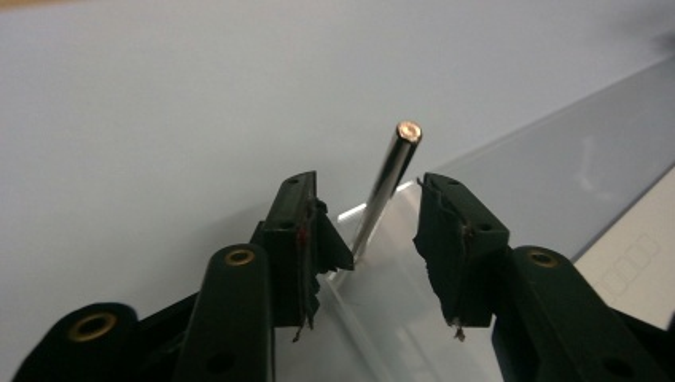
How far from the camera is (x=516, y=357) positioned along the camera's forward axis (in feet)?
0.209

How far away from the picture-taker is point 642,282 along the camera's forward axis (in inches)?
5.76

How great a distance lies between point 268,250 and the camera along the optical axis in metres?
0.075

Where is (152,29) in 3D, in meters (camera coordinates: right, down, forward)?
(-0.098, -0.085, 0.181)

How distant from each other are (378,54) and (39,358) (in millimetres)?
191

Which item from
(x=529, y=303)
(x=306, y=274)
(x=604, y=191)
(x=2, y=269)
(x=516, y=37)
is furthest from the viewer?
(x=516, y=37)

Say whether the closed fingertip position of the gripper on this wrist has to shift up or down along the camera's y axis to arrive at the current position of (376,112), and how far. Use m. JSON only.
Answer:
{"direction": "up", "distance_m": 0.042}

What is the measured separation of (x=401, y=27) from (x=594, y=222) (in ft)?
0.497

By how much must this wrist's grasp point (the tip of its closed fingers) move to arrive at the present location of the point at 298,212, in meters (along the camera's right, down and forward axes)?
(-0.019, 0.003, -0.030)

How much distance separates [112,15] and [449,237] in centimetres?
20.5

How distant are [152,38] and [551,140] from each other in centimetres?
21.6

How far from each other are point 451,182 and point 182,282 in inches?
3.72

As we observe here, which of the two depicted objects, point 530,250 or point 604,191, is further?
point 604,191

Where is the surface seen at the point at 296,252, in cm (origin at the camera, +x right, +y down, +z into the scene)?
(-0.9, 1.3, 7.6)

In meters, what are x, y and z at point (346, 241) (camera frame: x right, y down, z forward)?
(0.003, 0.019, 0.135)

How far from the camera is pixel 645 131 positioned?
200 millimetres

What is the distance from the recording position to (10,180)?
128 mm

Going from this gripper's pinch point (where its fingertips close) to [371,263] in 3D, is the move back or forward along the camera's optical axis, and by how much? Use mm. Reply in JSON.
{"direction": "forward", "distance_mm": 21}

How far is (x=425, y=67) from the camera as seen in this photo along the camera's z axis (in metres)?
0.198

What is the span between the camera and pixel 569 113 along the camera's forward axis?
19.7cm

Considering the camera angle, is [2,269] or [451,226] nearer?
[451,226]

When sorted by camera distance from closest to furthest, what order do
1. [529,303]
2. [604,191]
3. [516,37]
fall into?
[529,303] → [604,191] → [516,37]

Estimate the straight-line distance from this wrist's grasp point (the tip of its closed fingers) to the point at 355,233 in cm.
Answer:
1.9

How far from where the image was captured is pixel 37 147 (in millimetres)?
137

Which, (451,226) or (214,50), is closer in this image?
(451,226)

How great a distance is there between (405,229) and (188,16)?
0.542 ft

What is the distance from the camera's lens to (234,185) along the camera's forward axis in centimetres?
14.1
